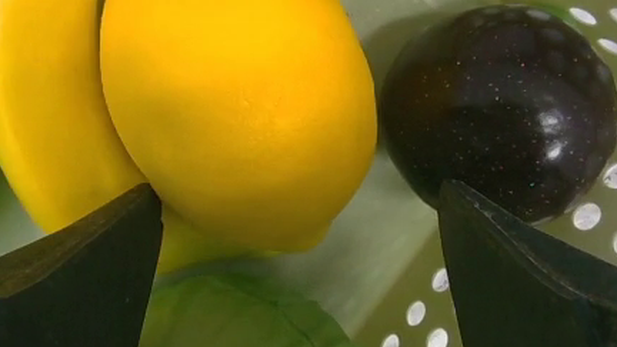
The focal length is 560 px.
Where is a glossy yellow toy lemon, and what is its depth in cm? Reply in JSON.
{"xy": [239, 87], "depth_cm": 12.1}
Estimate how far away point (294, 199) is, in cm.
13.1
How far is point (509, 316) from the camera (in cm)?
9.4
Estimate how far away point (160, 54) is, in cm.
12.1
